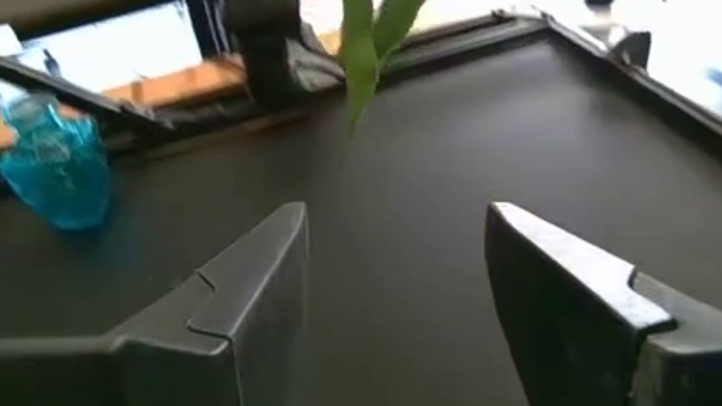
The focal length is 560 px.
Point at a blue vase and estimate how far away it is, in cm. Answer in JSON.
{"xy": [55, 170], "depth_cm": 49.2}
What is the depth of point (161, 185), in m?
0.577
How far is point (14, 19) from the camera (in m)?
0.840
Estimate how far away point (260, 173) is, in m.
0.575
